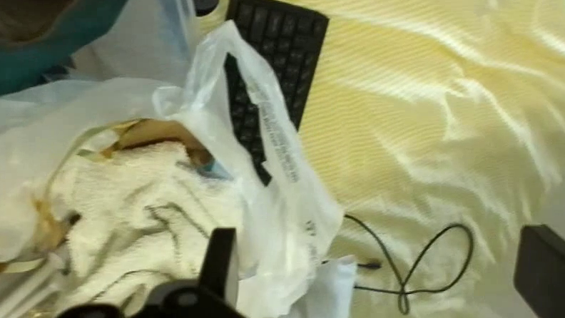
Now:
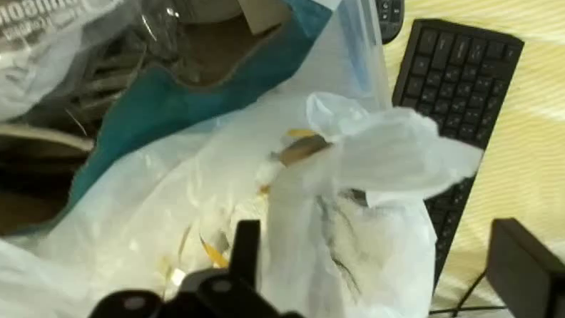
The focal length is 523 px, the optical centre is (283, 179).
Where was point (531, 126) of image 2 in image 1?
[339, 96]
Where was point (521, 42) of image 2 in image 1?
[326, 19]
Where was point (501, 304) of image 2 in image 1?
[323, 259]
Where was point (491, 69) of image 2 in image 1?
[302, 43]
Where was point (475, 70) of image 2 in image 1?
[288, 43]
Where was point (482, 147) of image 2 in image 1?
[299, 116]
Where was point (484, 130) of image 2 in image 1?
[299, 100]
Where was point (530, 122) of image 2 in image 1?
[338, 92]
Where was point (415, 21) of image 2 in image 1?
out of view
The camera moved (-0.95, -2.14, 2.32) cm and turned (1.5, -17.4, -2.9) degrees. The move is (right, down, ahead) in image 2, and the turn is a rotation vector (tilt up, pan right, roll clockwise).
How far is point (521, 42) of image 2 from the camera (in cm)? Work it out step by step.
Same point in image 1: (326, 19)
Lens distortion: small
Without the rotation = (326, 19) rotated by (-1.5, 17.4, 2.9) degrees = (503, 29)
Shift in x = 503 - 521 = -18 px
Pixels from centre = 503 - 283 = 220 px
Depth = (focal length * move right - pixels from centre * move ahead) / shift = (523 * (-0.95) - 220 * 2.32) / (-18) = (-496.85 - 510.4) / (-18) = -1007.25 / (-18) = 56.0 cm
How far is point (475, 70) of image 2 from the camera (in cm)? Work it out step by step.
Same point in image 1: (288, 43)
Lens distortion: small
Without the rotation = (288, 43) rotated by (-1.5, 17.4, 2.9) degrees = (459, 55)
Shift in x = 459 - 475 = -16 px
Pixels from centre = 459 - 283 = 176 px
Depth = (focal length * move right - pixels from centre * move ahead) / shift = (523 * (-0.95) - 176 * 2.32) / (-16) = (-496.85 - 408.32) / (-16) = -905.17 / (-16) = 56.6 cm
